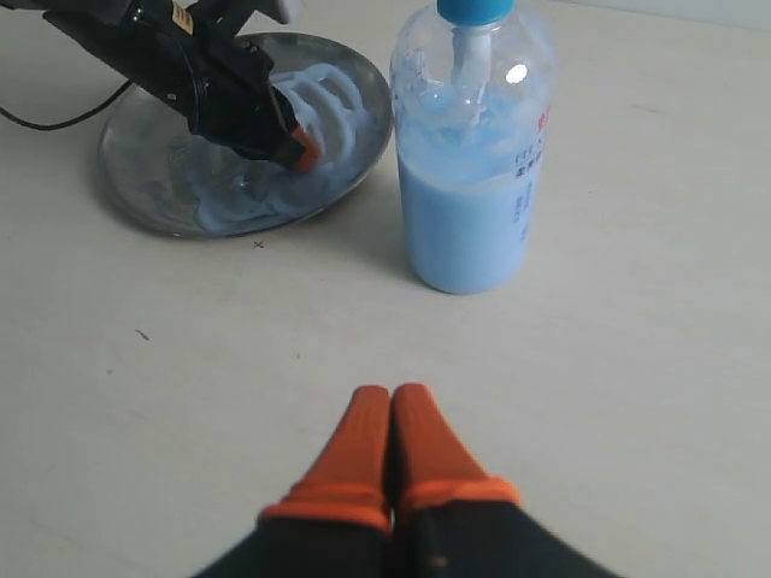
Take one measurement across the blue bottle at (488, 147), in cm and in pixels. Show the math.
Real size ≈ 8.1 cm
Edge pixels: (396, 147), (543, 147)
Apparent size = 543 − 396 = 147 px
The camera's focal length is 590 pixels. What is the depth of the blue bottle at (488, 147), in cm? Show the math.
Distance = focal length × real size ÷ apparent size = 590 × 8.1 ÷ 147 = 32.5 cm
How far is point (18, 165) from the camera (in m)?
0.545
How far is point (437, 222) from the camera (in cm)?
35.8
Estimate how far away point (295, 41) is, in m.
0.586
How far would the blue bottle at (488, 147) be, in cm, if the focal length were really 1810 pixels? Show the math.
Distance = focal length × real size ÷ apparent size = 1810 × 8.1 ÷ 147 = 99.7 cm
